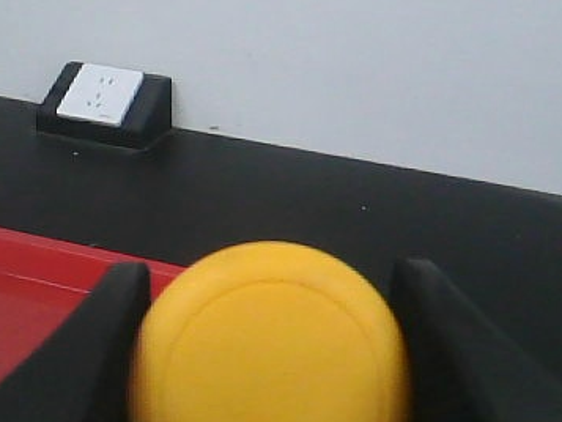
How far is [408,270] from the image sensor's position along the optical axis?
0.368 feet

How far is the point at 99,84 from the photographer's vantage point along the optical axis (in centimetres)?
97.7

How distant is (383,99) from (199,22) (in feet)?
0.811

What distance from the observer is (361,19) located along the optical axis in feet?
2.902

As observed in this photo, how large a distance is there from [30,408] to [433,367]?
0.046 meters

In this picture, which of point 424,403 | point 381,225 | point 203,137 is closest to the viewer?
point 424,403

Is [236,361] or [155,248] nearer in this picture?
[236,361]

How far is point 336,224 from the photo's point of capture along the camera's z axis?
809 millimetres

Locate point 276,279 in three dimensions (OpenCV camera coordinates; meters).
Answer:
(-0.001, 0.009, 0.110)

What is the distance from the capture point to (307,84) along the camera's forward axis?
93.9cm

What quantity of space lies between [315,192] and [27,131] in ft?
1.249

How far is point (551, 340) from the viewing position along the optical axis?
65.8 centimetres

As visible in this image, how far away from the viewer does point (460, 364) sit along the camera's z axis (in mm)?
89

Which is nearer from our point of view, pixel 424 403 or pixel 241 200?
pixel 424 403

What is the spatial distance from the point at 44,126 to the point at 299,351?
0.920 metres

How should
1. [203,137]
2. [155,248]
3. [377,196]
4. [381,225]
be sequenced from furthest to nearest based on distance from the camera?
[203,137]
[377,196]
[381,225]
[155,248]

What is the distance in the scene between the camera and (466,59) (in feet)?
2.853

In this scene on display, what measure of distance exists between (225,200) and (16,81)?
418 mm

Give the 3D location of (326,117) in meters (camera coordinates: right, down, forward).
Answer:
(0.056, -0.115, 0.951)

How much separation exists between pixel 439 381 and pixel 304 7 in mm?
844

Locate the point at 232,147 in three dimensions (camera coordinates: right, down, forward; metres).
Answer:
(-0.061, -0.080, 0.968)

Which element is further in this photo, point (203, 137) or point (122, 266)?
point (203, 137)

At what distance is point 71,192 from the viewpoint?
0.833 meters
